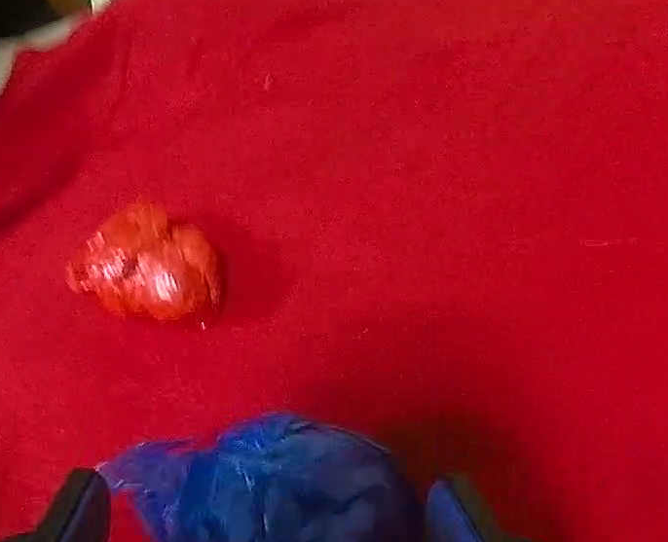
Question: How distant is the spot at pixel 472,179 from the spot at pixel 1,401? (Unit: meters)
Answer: 0.295 meters

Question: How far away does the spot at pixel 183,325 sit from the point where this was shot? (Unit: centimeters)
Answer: I'd say 29.4 centimeters.

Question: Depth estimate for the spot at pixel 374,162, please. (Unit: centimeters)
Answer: Roughly 33.5 centimeters from the viewpoint.

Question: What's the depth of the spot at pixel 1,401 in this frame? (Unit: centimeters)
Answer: The camera is 31.3 centimeters from the spot at pixel 1,401.

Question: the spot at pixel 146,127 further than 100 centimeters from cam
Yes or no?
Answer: no

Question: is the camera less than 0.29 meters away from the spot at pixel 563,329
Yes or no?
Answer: yes

